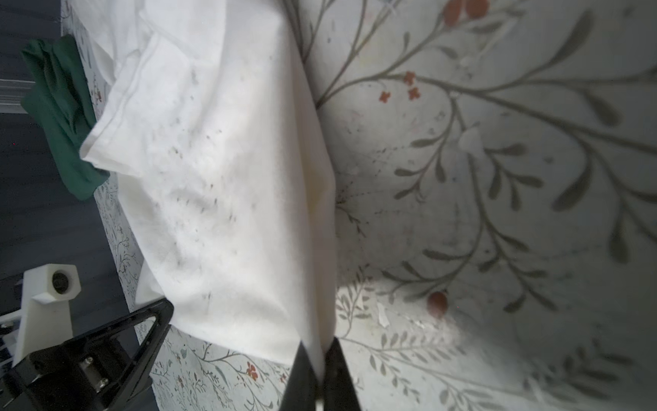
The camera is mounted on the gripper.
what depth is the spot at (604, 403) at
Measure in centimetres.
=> I'd say 7.2 centimetres.
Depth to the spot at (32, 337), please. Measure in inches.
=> 8.0 inches.
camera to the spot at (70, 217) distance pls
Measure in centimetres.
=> 55.1 centimetres or so.
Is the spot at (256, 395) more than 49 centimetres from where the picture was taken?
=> no
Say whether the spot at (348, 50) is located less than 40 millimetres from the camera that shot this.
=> no
